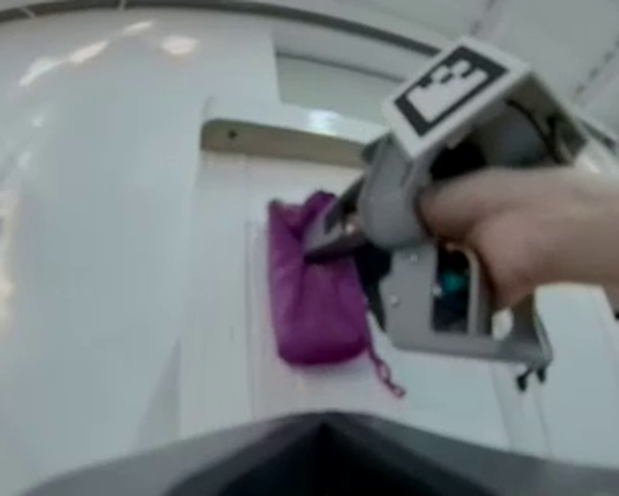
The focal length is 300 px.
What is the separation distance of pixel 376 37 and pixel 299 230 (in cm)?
235.7

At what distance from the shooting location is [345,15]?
1771 mm

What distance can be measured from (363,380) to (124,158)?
1.002 m

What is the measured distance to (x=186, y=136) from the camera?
1001 mm

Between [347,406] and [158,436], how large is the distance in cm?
52.8

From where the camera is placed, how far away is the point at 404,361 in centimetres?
24.8

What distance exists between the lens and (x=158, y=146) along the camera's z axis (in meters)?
0.946

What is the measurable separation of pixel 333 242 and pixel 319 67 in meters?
2.064

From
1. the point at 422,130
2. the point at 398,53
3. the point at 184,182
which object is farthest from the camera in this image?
the point at 398,53

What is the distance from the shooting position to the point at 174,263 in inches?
29.34

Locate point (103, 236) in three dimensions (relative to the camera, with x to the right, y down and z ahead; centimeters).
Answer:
(-55.0, -3.4, 72.8)

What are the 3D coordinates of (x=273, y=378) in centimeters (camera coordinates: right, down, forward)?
(-2.7, 9.5, 20.9)

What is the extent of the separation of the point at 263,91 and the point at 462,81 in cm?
132.7

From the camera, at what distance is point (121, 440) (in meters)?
0.497

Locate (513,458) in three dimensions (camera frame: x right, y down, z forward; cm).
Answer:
(5.3, 5.5, 6.0)

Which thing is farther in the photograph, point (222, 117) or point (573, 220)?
point (222, 117)

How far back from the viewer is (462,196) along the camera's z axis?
126mm

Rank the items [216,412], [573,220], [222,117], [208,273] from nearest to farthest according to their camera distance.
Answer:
[573,220]
[216,412]
[208,273]
[222,117]

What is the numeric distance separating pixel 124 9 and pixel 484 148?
2.377 metres

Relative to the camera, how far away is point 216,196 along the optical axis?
0.280 m

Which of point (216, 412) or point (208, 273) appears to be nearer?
point (216, 412)

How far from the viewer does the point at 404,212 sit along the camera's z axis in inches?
5.12

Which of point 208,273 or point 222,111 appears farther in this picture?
point 222,111
